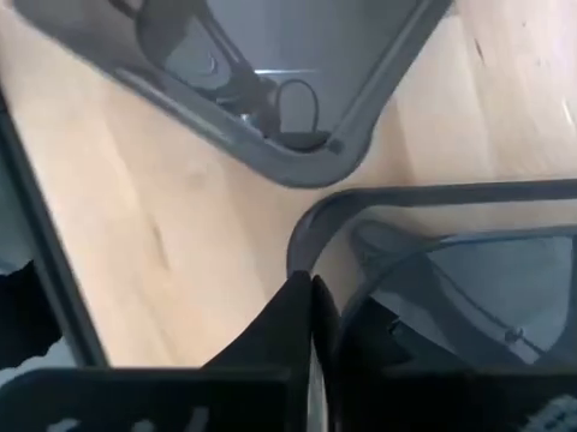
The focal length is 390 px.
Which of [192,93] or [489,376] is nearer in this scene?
[489,376]

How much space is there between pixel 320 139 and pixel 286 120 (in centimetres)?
2.1

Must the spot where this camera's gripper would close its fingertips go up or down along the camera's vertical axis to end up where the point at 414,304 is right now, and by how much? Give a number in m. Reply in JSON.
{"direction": "down", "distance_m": 0.032}

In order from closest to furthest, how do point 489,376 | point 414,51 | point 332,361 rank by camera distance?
point 489,376 → point 332,361 → point 414,51

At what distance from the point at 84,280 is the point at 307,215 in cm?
13.5

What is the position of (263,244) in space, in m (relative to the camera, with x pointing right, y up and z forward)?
(-0.014, -0.016, 0.218)

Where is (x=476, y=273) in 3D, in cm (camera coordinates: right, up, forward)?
(10.9, -3.3, 22.5)

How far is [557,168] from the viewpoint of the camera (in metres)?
0.21

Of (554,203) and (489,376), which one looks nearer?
(489,376)

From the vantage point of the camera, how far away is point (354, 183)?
0.21 m

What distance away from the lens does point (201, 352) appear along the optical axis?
230mm

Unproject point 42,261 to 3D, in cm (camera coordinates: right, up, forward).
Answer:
(-14.4, -2.6, 22.3)

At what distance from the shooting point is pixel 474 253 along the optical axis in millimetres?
224

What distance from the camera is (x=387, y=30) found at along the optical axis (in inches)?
7.83

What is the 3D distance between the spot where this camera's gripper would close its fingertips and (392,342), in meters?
0.04

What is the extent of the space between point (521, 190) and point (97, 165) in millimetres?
233

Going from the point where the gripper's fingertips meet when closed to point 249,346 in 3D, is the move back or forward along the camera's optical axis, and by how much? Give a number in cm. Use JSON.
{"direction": "back", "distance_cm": 4.5}

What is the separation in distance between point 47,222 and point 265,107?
0.14 meters

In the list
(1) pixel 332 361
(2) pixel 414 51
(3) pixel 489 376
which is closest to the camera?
(3) pixel 489 376

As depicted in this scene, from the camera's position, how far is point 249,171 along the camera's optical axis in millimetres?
212

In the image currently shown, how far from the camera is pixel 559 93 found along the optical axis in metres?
0.20

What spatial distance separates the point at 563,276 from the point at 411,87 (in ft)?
0.47

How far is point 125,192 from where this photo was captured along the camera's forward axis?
215 mm

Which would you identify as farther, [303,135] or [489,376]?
[303,135]

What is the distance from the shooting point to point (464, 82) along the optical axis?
0.20 meters

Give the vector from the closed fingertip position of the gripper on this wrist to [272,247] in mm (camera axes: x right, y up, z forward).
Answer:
(-18, 1, 109)
